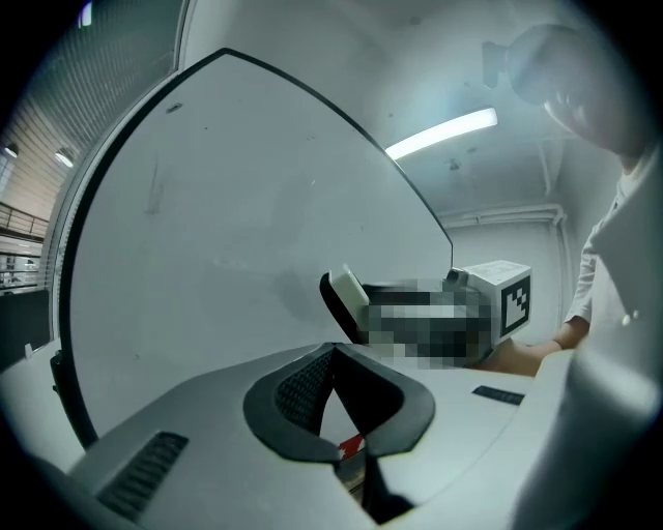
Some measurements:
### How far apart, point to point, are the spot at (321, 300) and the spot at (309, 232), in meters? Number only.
0.105

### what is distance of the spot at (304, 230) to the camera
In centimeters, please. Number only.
22.1

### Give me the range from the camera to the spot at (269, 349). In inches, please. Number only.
7.3

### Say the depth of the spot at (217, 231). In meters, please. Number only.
0.153

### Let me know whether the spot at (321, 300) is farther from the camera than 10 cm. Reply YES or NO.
YES

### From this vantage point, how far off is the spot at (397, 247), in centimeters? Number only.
37.6

